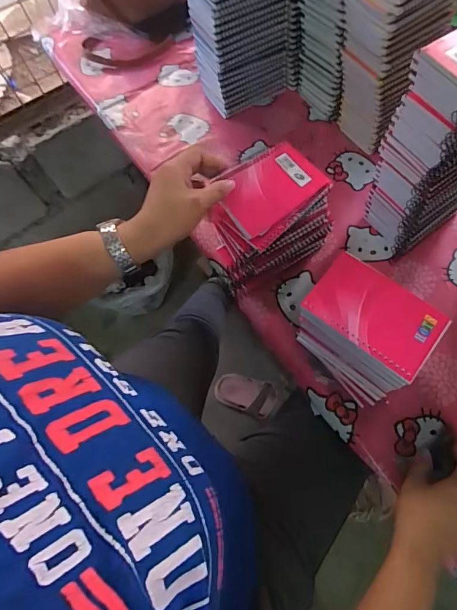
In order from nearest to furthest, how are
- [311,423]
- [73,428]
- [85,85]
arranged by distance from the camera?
1. [73,428]
2. [311,423]
3. [85,85]

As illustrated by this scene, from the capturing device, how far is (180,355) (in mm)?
799

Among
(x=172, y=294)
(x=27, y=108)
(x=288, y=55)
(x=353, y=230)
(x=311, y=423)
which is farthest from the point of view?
(x=172, y=294)

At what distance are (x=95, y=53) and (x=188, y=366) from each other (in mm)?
647

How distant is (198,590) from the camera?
244mm

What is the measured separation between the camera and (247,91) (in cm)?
71.6

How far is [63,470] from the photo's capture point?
250 millimetres

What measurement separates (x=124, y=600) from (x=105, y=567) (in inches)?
0.71

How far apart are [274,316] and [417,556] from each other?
0.319m

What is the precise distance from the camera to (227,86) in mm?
689

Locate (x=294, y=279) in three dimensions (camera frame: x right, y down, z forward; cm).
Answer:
(10.3, -4.0, 59.2)

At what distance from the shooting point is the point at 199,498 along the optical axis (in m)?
0.288

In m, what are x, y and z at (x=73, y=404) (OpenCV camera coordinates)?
(-0.094, 0.062, 0.284)

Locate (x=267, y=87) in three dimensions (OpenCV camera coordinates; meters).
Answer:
(0.076, -0.401, 0.724)

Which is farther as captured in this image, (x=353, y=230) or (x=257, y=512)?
(x=353, y=230)

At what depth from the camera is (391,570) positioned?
375 millimetres

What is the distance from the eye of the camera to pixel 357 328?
15.54 inches

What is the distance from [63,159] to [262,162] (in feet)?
2.579

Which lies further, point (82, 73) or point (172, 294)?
point (172, 294)

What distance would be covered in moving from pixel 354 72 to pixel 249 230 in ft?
1.095

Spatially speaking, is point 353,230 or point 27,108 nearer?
point 353,230

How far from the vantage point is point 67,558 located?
0.714 ft

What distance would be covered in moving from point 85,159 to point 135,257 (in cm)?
80.1
